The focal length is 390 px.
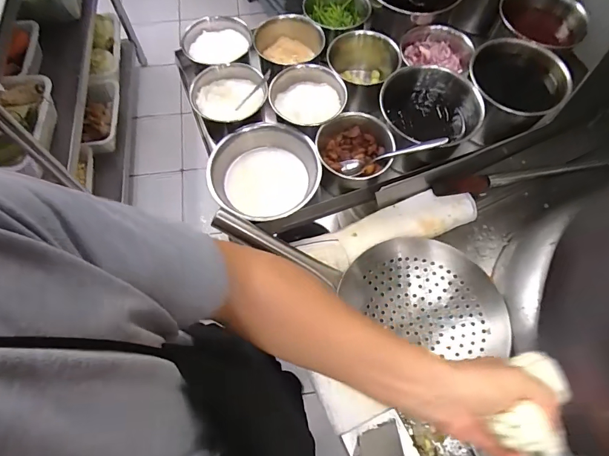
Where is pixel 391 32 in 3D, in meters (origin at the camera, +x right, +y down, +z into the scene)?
(0.158, -0.357, 0.713)

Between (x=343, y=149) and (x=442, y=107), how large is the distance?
175mm

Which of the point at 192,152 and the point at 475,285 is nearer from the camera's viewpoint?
the point at 475,285

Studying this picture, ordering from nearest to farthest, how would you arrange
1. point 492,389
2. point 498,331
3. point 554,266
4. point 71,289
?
point 71,289 → point 492,389 → point 554,266 → point 498,331

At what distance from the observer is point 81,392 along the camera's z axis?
190 millimetres

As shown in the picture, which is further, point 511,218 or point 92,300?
point 511,218

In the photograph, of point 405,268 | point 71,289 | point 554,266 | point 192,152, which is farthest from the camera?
point 192,152

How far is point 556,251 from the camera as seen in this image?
457 mm

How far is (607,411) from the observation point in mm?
459

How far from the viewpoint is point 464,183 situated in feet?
2.114

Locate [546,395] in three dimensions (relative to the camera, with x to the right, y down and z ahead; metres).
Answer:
(0.217, 0.150, 0.365)

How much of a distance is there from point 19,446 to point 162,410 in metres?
0.075

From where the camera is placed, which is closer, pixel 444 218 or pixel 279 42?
pixel 444 218

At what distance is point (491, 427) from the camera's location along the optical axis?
366 mm

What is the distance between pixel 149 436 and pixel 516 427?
0.304 meters

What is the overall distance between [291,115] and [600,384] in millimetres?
529

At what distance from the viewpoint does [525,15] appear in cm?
70.9

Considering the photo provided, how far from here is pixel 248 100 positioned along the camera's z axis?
25.31 inches

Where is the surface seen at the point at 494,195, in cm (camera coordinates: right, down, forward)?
(33.4, -5.8, 70.3)

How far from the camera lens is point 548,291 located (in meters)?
0.462

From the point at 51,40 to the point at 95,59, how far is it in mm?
322

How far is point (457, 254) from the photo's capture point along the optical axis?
23.53 inches

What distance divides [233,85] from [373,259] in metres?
0.377
